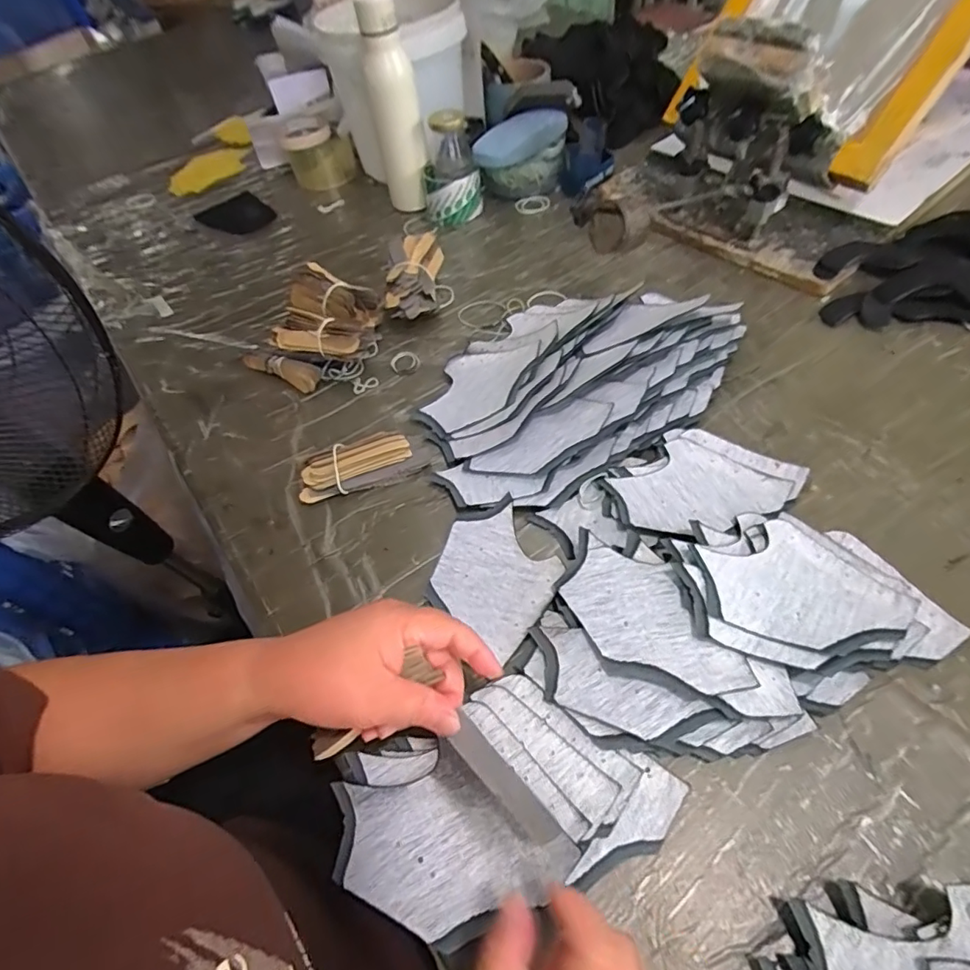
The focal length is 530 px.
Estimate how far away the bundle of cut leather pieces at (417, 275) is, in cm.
65.0
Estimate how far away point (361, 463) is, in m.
0.485
